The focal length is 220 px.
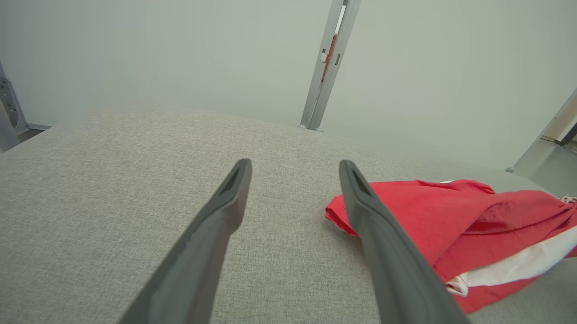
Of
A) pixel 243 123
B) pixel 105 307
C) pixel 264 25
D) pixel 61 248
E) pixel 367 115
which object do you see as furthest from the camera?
pixel 367 115

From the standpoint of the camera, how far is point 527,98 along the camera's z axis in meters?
0.80

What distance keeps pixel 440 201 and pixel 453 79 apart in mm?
719

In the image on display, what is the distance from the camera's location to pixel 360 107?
783 mm

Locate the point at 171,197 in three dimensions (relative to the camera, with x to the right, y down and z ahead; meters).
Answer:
(-0.124, 0.045, 0.232)

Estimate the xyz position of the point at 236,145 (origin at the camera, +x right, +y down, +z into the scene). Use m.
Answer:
(-0.080, -0.016, 0.341)

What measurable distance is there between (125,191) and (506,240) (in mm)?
422

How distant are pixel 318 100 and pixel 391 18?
12.61 inches

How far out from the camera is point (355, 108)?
78.6 cm

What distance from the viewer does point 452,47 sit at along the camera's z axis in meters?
0.69

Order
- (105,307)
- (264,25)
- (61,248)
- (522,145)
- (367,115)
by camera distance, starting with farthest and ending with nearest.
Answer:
(522,145) → (367,115) → (264,25) → (61,248) → (105,307)

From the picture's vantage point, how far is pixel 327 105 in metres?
0.78

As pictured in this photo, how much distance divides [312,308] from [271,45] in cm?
67.4

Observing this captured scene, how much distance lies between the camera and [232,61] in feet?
2.24

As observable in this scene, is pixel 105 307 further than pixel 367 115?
No

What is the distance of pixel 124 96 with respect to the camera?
0.72 meters

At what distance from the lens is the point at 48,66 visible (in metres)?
0.65

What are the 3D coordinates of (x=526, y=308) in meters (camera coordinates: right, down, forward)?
(0.248, 0.160, 0.211)

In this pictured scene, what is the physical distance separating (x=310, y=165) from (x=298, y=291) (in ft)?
0.60

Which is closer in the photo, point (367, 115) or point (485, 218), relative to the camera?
point (485, 218)

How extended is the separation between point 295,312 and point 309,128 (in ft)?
2.26

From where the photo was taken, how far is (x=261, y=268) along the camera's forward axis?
19.0cm

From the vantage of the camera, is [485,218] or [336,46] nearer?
[485,218]
